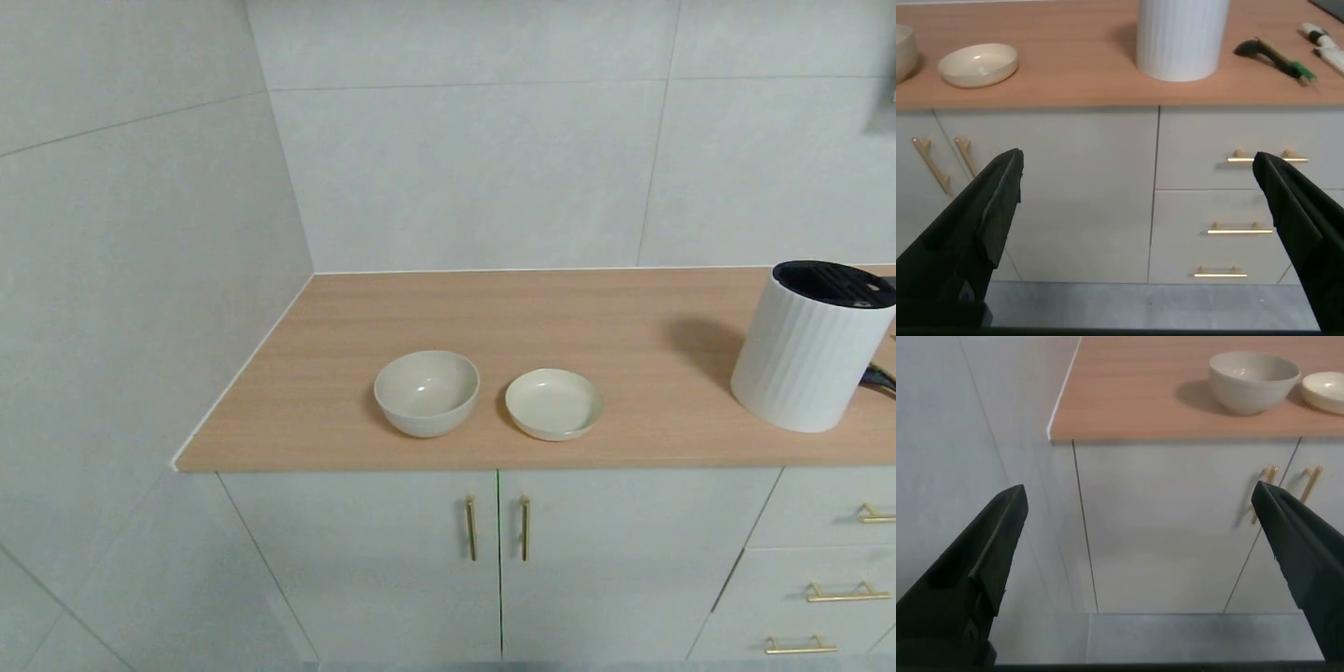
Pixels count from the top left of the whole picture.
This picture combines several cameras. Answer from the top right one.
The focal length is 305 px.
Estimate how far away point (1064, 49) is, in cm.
59.8
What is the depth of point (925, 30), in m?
0.711
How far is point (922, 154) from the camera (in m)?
0.555
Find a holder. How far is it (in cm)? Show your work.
Position in the image: (1183, 42)
Opposite edges: (1137, 41), (1222, 41)
Size in the image = 1222 - 1137 = 85 px
Physical size ≈ 13.1 cm
Distance = focal length × physical size / size in the image = 305 × 13.1 / 85 = 47.0 cm
